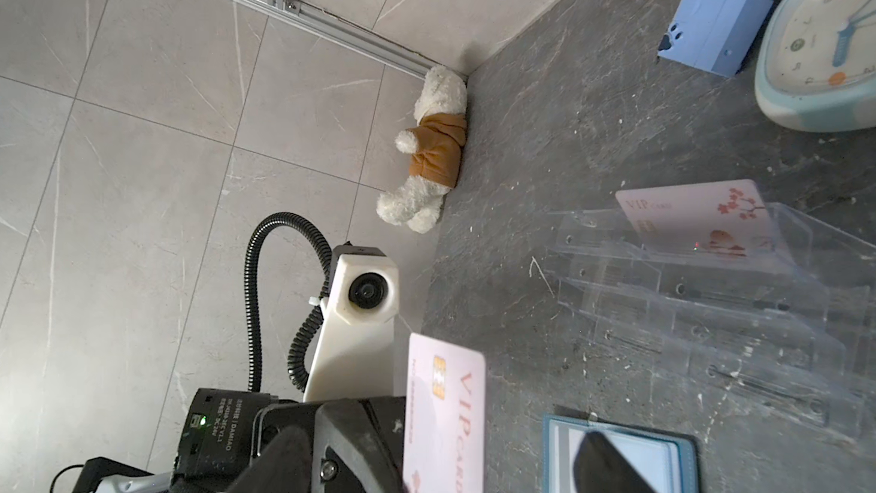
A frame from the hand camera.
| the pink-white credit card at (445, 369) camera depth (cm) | 12.2 |
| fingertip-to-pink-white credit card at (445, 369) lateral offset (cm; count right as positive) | 0.2 |
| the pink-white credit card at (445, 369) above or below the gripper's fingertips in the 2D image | above |
